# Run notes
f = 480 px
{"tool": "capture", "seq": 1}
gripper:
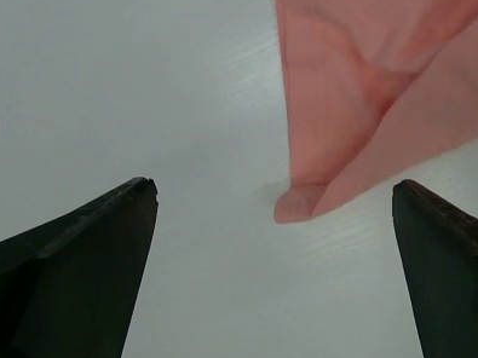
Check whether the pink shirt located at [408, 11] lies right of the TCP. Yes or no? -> yes
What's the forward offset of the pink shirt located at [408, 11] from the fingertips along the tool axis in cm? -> 15.1 centimetres
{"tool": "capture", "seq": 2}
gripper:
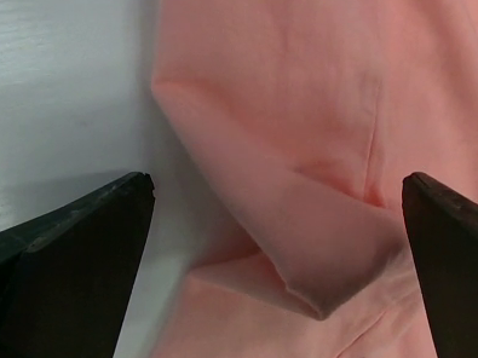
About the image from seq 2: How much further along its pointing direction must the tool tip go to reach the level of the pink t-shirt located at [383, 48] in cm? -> 4.4 centimetres
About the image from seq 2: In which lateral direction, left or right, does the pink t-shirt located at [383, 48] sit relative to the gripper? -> right
